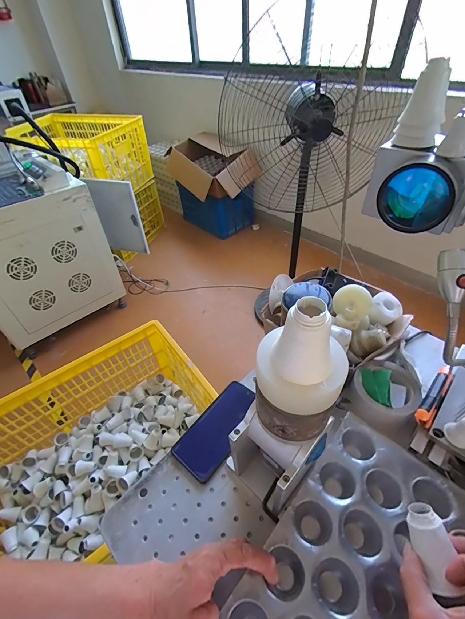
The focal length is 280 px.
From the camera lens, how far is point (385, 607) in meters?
0.319

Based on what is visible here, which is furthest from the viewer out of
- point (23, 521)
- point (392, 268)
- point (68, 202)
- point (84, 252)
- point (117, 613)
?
point (392, 268)

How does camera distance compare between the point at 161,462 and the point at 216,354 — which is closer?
the point at 161,462

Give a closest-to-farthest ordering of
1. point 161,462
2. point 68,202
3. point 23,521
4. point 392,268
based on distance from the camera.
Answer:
1. point 161,462
2. point 23,521
3. point 68,202
4. point 392,268

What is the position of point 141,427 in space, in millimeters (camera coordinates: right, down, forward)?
(-374, 483, 1165)

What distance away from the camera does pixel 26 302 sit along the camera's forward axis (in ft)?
4.959

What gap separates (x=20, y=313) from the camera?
153.2 centimetres

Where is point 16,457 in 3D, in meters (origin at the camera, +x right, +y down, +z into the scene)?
(-0.895, 0.614, 1.178)

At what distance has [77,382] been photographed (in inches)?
44.65

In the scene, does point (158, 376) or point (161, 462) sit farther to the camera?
point (158, 376)

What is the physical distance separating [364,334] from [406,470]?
0.223 m

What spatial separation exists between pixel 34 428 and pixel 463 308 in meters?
2.318

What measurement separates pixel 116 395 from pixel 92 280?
0.745 meters

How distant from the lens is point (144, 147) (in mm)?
2366

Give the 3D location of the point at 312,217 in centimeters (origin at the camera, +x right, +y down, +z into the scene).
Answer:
(61.1, -70.9, 218.3)

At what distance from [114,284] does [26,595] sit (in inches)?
63.83

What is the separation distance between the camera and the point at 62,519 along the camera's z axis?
100.4cm

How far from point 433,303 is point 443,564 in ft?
6.388

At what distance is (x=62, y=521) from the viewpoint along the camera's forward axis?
3.284ft

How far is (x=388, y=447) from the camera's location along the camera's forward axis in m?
0.401

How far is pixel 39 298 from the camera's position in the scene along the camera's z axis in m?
1.534
